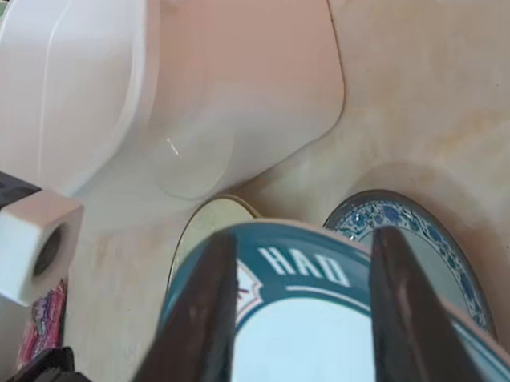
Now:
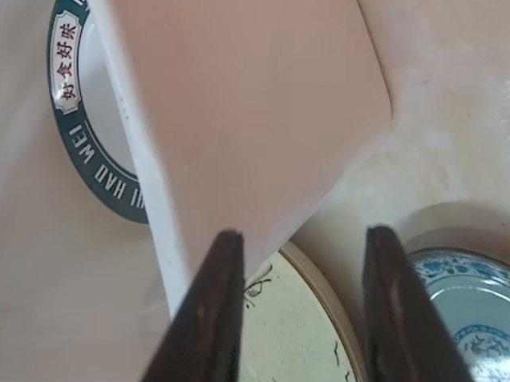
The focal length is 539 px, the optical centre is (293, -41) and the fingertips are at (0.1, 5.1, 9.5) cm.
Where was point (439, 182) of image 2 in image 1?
[372, 151]
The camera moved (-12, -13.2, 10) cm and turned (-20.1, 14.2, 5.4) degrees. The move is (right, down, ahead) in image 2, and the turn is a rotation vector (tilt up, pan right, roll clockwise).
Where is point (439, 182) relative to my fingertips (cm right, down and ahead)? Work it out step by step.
In image 1: (372, 151)
Lens distortion: small
With the camera's turn undone = (372, 151) rotated by (20.1, -14.2, -5.4) degrees = (244, -48)
Parallax in y = -48 − 182 = -230 px
Pixels from centre = -48 − (-41) = -7 px
Depth = (focal length × move down − pixels from centre × move ahead) ÷ parallax = (539 × (-13.2) − (-7) × 10) ÷ (-230) = (-7114.8 − (-70)) ÷ (-230) = -7044.8 ÷ (-230) = 30.6 cm
Right of the camera ≈ 8.3 cm
Down from the camera ≈ 11.8 cm
From the fingertips = (right, down, depth) − fingertips = (8.3, 11.8, 30.6) − (0.1, 5.1, 9.5) = (8.2, 6.7, 21.1) cm
Between the fingers? no
